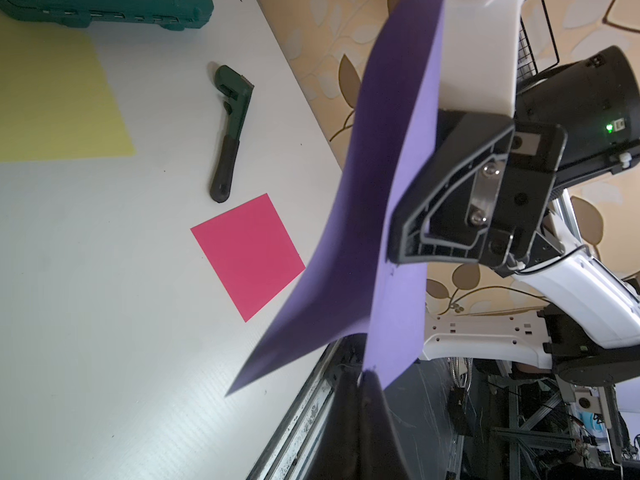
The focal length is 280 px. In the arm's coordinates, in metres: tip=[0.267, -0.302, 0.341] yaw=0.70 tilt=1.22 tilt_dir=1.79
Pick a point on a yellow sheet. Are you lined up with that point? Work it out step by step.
Yellow sheet: at (31, 95)
Where the gripper would land if lowered vertically: (94, 394)
Offset right in the picture ≈ -0.146 m
Offset up in the picture ≈ 0.251 m
Picture right, in the arm's axes = (cos(yaw), sin(yaw)) = (cos(0.70), sin(0.70)) = (0.765, 0.644)
Picture up, in the arm's axes = (-sin(yaw), cos(yaw)) = (-0.644, 0.765)
Move = offset right × picture right + offset up × picture up = -0.146 × (0.765, 0.644) + 0.251 × (-0.644, 0.765) = (-0.273, 0.098) m
Target = tip + move = (0.267, -0.302) + (-0.273, 0.098) = (-0.006, -0.204) m
Distance to move = √((-0.273)² + 0.098²) = 0.290 m
Lined up (within 0.02 m)? 0.290 ≥ 0.02, so no
